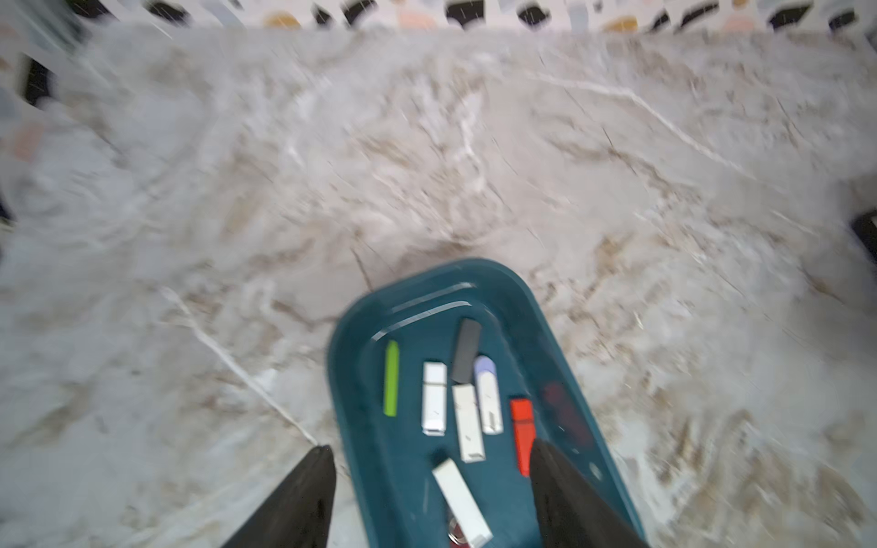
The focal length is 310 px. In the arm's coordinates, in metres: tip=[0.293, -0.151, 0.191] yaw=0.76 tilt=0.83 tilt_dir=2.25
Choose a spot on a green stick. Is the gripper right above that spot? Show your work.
Green stick: at (391, 377)
Going straight down, the gripper lands at: (417, 422)
Error right in the image ~ -0.023 m
Error up in the image ~ 0.033 m
Image right, in the arm's axes = (cos(yaw), sin(yaw)) = (cos(0.76), sin(0.76)) = (0.725, 0.689)
Image up, in the arm's axes = (-sin(yaw), cos(yaw)) = (-0.689, 0.725)
Move = error right * image right + error up * image up = -0.023 * (0.725, 0.689) + 0.033 * (-0.689, 0.725) = (-0.039, 0.008) m
New position = tip + move = (0.293, -0.151) + (-0.039, 0.008) = (0.254, -0.143) m
Length of the move = sqrt((-0.039)**2 + 0.008**2) = 0.040 m
Lined up (within 0.02 m)? 0.040 >= 0.02, so no
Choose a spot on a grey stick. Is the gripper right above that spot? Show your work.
Grey stick: at (466, 350)
Going straight down, the gripper lands at: (417, 422)
Error right in the image ~ 0.042 m
Error up in the image ~ 0.056 m
Image right, in the arm's axes = (cos(yaw), sin(yaw)) = (cos(0.76), sin(0.76)) = (0.725, 0.689)
Image up, in the arm's axes = (-sin(yaw), cos(yaw)) = (-0.689, 0.725)
Move = error right * image right + error up * image up = 0.042 * (0.725, 0.689) + 0.056 * (-0.689, 0.725) = (-0.008, 0.070) m
New position = tip + move = (0.293, -0.151) + (-0.008, 0.070) = (0.285, -0.081) m
Length of the move = sqrt((-0.008)**2 + 0.070**2) = 0.070 m
Lined up (within 0.02 m)? 0.070 >= 0.02, so no
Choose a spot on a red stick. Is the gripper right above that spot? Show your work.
Red stick: at (521, 426)
Going straight down, the gripper lands at: (417, 422)
Error right in the image ~ 0.087 m
Error up in the image ~ -0.004 m
Image right, in the arm's axes = (cos(yaw), sin(yaw)) = (cos(0.76), sin(0.76)) = (0.725, 0.689)
Image up, in the arm's axes = (-sin(yaw), cos(yaw)) = (-0.689, 0.725)
Move = error right * image right + error up * image up = 0.087 * (0.725, 0.689) + (-0.004) * (-0.689, 0.725) = (0.066, 0.057) m
New position = tip + move = (0.293, -0.151) + (0.066, 0.057) = (0.359, -0.094) m
Length of the move = sqrt(0.066**2 + 0.057**2) = 0.087 m
Lined up (within 0.02 m)? 0.087 >= 0.02, so no
